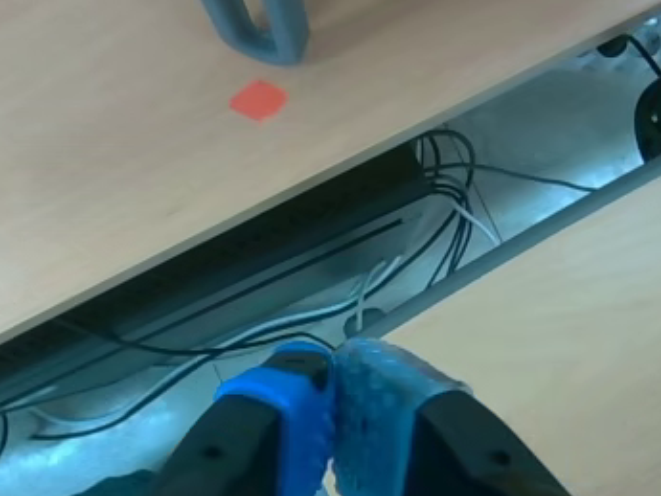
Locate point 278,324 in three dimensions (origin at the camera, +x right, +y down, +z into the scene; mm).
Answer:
(-77, 114, 1110)

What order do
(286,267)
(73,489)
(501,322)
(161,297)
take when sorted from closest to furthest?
1. (501,322)
2. (161,297)
3. (286,267)
4. (73,489)

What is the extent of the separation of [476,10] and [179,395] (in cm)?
87.4

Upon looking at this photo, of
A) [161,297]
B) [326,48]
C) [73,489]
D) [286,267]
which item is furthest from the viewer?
[73,489]

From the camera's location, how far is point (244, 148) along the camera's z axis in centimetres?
40.0

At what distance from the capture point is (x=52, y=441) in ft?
3.743

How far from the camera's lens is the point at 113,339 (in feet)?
1.882

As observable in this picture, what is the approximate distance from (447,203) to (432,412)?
0.912 m

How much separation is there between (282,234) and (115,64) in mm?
187

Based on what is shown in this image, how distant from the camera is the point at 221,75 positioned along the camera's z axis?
0.403 meters

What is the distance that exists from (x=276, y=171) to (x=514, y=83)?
129 mm

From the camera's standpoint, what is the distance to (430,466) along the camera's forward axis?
9.9 centimetres

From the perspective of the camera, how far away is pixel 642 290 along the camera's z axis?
1.198ft

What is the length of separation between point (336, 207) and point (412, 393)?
1.469 feet

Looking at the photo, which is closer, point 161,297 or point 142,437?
point 161,297

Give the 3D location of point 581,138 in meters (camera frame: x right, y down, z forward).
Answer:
(0.318, -0.136, 1.016)

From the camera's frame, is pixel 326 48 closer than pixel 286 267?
Yes

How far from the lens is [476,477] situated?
0.287 ft

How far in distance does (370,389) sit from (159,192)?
1.006 feet

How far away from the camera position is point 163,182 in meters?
0.403

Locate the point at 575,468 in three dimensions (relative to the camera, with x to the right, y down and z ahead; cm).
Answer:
(11.7, 10.5, 35.9)

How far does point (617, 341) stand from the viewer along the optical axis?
0.363 meters
